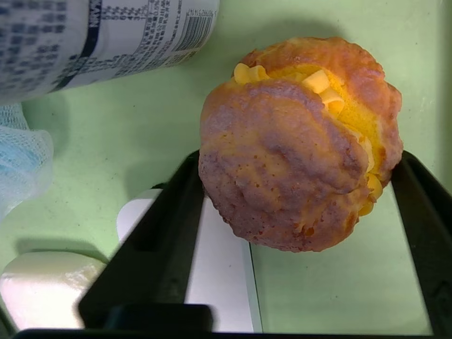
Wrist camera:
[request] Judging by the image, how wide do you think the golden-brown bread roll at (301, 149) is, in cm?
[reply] about 6.9cm
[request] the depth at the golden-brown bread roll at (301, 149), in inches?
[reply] about 3.5in
